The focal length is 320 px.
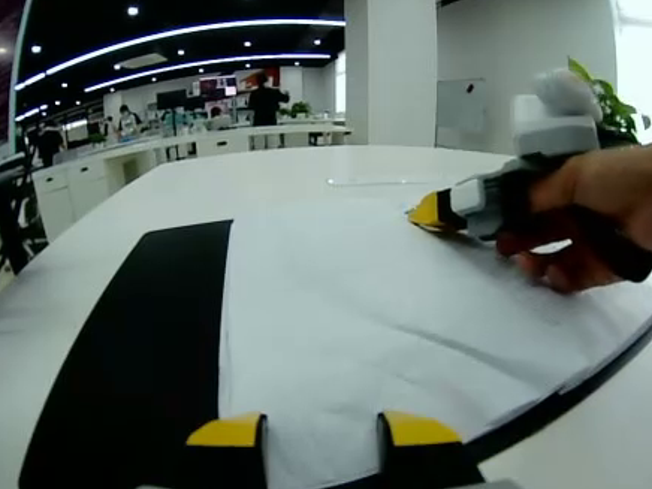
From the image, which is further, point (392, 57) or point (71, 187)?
point (392, 57)

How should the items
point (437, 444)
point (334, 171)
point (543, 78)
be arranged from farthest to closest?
point (334, 171)
point (543, 78)
point (437, 444)

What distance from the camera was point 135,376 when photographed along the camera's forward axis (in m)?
0.135

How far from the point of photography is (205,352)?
0.156 m

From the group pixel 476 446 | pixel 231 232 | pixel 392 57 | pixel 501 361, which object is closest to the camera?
pixel 476 446

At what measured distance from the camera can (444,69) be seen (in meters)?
3.322

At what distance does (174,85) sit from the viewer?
546.3cm

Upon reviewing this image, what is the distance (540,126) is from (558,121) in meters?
0.015

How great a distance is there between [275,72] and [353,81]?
4146 mm

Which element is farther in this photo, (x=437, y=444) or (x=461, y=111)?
(x=461, y=111)

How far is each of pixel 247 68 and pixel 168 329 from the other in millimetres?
7097

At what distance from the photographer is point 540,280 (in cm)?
20.0

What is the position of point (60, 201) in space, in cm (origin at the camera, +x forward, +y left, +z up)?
(181.6, 208.4, 40.4)

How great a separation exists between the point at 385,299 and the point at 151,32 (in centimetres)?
553.3

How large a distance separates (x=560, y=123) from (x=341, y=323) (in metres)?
0.198

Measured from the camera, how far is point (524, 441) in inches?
3.79

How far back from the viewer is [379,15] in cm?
227.7

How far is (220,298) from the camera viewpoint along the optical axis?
20.5 centimetres

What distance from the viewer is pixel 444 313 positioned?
174mm

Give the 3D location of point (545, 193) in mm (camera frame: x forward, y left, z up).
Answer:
(170, -144, 37)

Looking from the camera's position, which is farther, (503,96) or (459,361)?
(503,96)

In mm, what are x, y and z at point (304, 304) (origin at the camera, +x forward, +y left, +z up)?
(193, 13, -37)

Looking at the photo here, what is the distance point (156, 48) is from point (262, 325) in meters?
6.538
